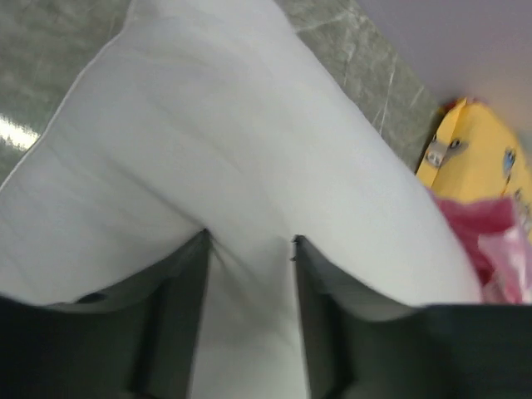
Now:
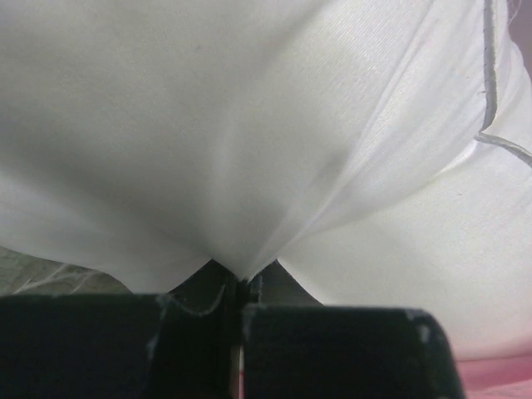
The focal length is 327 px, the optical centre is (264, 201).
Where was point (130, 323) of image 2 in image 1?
on the gripper
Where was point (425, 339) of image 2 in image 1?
on the gripper
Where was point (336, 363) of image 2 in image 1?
on the gripper
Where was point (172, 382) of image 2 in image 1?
on the gripper
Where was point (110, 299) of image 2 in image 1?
on the gripper
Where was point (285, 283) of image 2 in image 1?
on the gripper
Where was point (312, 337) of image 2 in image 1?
on the gripper
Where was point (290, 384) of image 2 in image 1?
on the gripper
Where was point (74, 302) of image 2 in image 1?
on the gripper
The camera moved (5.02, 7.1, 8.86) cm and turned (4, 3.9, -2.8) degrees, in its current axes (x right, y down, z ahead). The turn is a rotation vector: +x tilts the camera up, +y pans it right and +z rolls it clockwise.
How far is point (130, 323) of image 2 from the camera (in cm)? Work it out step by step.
Same point in image 1: it moves with the camera, so can't triangulate
Depth ≈ 3.2 cm
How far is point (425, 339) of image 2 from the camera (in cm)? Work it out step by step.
Same point in image 1: it moves with the camera, so can't triangulate
Depth ≈ 3.1 cm
